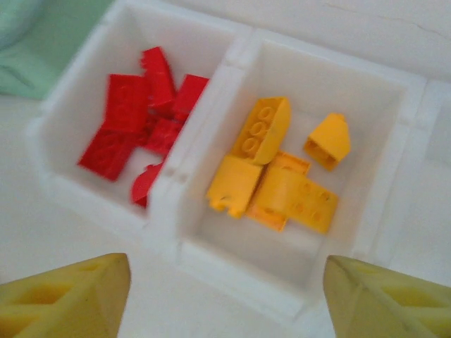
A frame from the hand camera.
(1) Give me the width of the yellow lego located at <328, 144>, please.
A: 1.0 in
B: 1.5 in
Solution: B
(2) What depth does the camera see the yellow lego located at <328, 144> at?
A: 8.5 in
B: 15.9 in
C: 4.6 in
D: 2.4 in
Solution: A
